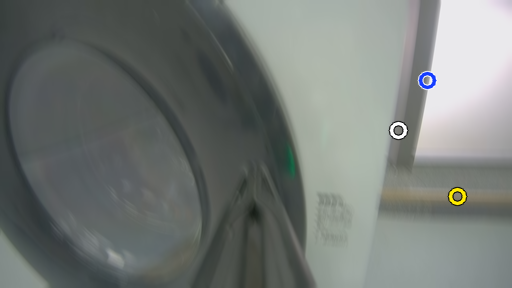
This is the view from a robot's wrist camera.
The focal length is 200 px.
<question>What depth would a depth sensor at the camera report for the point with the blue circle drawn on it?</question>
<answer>76.9 cm.</answer>
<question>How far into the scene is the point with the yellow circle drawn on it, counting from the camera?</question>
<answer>72.6 cm.</answer>
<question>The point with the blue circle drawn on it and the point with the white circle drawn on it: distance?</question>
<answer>22.5 cm.</answer>
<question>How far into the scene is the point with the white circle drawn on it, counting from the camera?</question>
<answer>86.2 cm.</answer>
